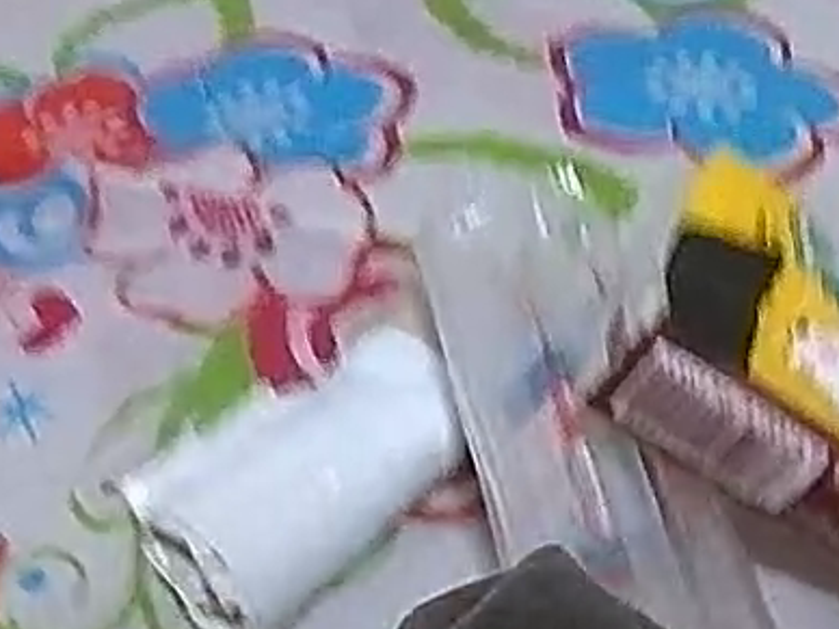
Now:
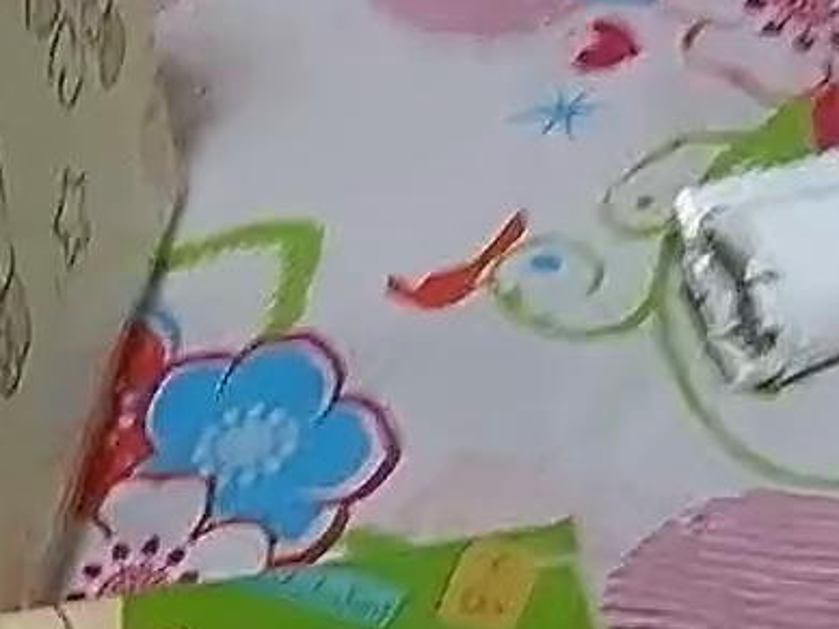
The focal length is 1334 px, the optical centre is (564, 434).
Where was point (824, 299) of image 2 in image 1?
[275, 565]
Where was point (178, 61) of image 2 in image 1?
out of view
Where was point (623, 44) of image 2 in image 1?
[63, 312]
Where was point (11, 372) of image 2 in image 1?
out of view
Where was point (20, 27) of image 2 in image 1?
out of view
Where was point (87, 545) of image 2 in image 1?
out of view
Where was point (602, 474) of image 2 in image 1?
out of view
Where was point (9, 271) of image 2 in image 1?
out of view
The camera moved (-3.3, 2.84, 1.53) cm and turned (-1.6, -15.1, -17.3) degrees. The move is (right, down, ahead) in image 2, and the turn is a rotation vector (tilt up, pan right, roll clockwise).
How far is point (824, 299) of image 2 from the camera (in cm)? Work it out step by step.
Match in image 1: (275, 565)
Lens distortion: small
Without the rotation = (275, 565) rotated by (1.6, 15.1, 17.3) degrees = (606, 488)
Parallax in x = 606 - 824 = -218 px
Pixels from centre = 606 - 564 = 42 px
Depth = (focal length * move right - pixels from centre * move ahead) / parallax = (1334 * (-3.3) - 42 * 1.53) / (-218) = (-4402.2 - 64.26) / (-218) = -4466.46 / (-218) = 20.5 cm
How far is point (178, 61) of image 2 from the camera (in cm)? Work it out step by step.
Match in image 1: out of view, so can't triangulate
Depth by eye ~ 26.6 cm
